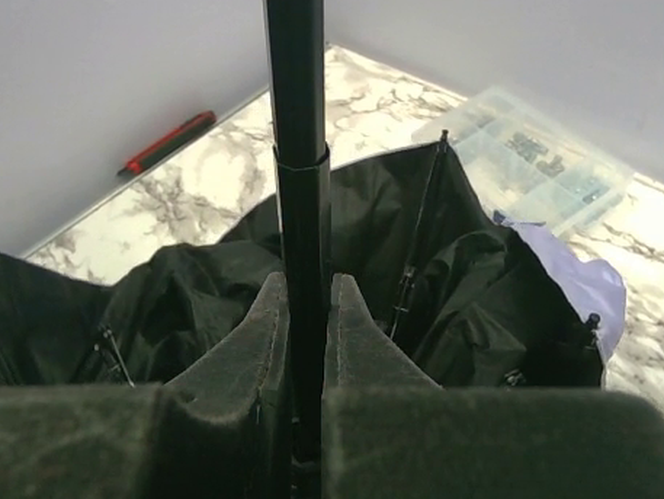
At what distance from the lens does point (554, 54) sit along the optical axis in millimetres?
589

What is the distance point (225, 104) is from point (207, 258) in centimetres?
59.7

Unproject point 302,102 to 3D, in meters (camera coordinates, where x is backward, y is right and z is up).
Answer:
(-0.079, -0.004, 0.020)

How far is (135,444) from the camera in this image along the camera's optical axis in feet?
0.12

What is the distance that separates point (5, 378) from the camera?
30.2 centimetres

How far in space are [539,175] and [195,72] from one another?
48.6 centimetres

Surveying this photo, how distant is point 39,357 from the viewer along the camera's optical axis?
318 mm

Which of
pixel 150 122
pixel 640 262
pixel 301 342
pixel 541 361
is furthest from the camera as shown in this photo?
pixel 150 122

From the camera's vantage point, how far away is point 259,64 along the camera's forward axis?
853 millimetres

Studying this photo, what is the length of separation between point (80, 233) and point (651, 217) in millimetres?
647

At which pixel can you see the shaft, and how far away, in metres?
(291, 37), 0.071 metres

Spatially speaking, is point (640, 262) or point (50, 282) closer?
point (50, 282)

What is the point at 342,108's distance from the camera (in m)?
0.76

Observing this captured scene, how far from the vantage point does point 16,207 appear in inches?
28.11

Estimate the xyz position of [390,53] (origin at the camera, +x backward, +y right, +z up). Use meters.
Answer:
(-0.790, 0.082, 0.278)

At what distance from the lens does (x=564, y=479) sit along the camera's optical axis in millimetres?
30

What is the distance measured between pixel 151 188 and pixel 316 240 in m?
0.68

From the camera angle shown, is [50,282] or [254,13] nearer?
[50,282]
